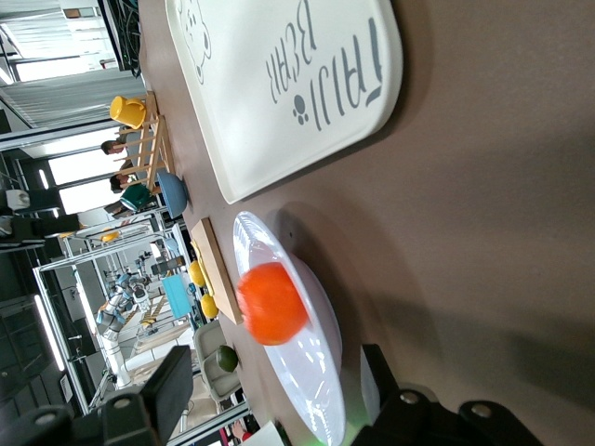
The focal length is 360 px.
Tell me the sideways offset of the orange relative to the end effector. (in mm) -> Left: 12 mm.
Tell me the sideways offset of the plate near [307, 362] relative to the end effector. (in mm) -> Right: 20 mm.
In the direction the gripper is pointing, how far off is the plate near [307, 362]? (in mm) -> 187 mm.
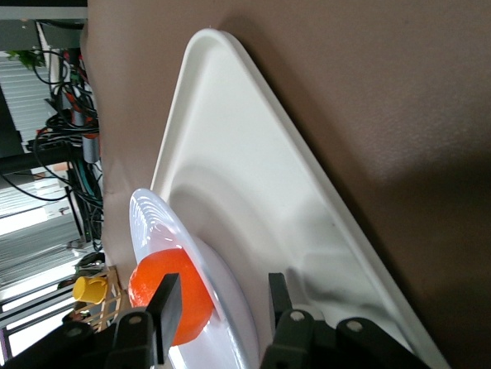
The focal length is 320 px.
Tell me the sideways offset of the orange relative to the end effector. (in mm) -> Left: 45 mm.
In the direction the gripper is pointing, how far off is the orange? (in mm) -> 50 mm.
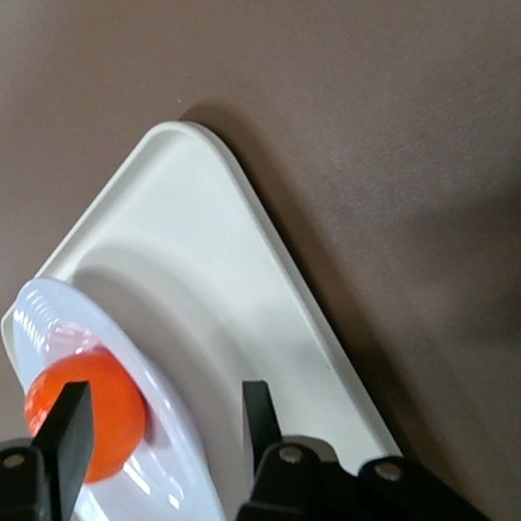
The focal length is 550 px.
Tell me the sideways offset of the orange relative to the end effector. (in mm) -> Left: 35 mm.
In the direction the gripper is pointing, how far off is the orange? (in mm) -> 136 mm.
